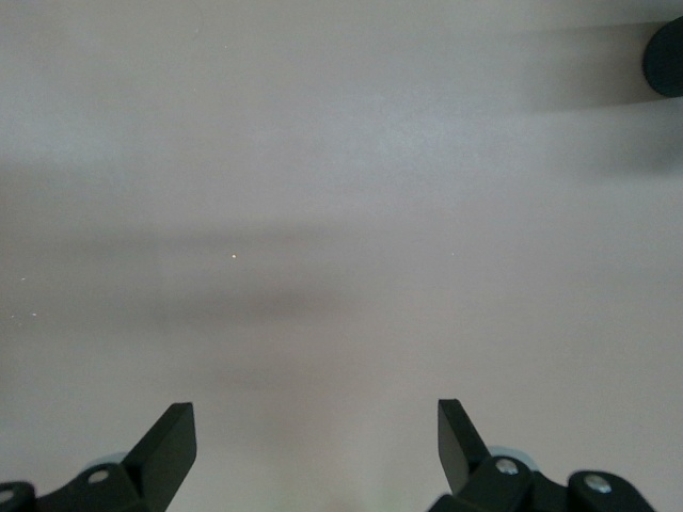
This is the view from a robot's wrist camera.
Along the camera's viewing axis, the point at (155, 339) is 623 mm out.
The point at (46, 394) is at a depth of 642 mm.
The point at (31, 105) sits 561 mm from the camera.
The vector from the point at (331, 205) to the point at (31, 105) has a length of 433 mm.
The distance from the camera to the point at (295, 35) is 540 mm.
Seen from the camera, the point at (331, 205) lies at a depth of 581 mm.
